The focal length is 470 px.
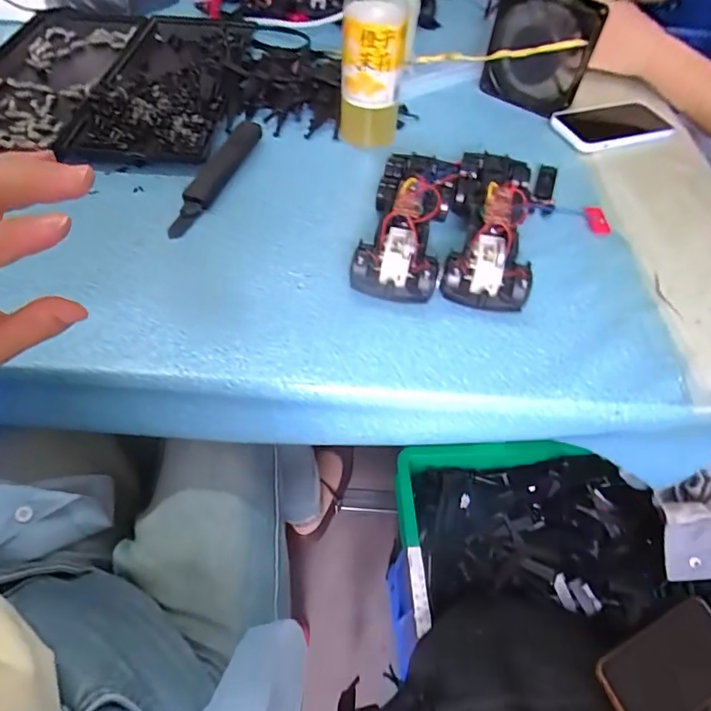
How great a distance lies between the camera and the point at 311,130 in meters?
0.567

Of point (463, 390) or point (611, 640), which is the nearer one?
point (463, 390)

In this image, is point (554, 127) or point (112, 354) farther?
point (554, 127)

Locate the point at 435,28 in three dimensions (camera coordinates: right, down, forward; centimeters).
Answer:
(12.9, -53.2, 75.8)

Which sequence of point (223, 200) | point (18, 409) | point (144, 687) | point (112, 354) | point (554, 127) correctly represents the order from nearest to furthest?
point (144, 687)
point (112, 354)
point (18, 409)
point (223, 200)
point (554, 127)

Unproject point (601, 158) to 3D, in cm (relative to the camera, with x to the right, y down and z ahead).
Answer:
(29.7, -23.7, 56.2)

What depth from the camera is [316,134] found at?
22.40 inches

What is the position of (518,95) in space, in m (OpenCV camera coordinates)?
(0.226, -0.362, 0.649)

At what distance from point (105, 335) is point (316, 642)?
2.454 ft

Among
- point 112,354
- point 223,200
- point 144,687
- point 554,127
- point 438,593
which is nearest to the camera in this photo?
point 144,687

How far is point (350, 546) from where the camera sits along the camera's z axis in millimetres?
995

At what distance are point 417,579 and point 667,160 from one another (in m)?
0.574

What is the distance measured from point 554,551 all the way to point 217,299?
20.72 inches

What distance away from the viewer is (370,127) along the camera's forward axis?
55.7 cm

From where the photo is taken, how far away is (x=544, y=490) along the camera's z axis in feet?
2.080

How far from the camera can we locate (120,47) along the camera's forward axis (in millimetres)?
680

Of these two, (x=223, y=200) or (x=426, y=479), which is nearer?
(x=223, y=200)

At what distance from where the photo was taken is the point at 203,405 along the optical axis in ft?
1.255

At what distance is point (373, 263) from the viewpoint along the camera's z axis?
0.402 metres

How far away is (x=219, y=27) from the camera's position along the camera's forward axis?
0.714m

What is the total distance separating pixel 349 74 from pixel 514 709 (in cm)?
65.2

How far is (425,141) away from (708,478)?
21.73 inches

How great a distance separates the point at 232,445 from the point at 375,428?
0.136m
